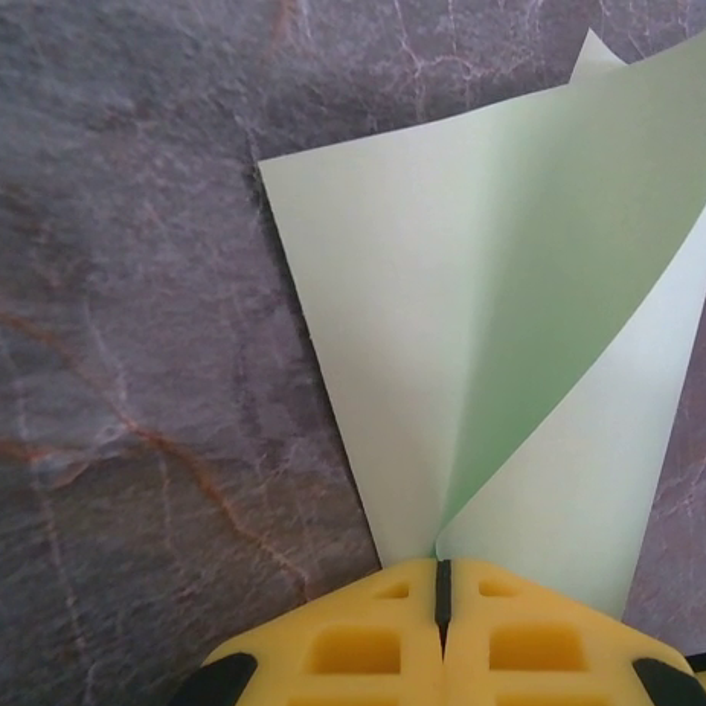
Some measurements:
to get to the paper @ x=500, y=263, which way does the gripper go and how far on each axis
Right by 0.9 cm; up by 4.5 cm; forward by 2.6 cm

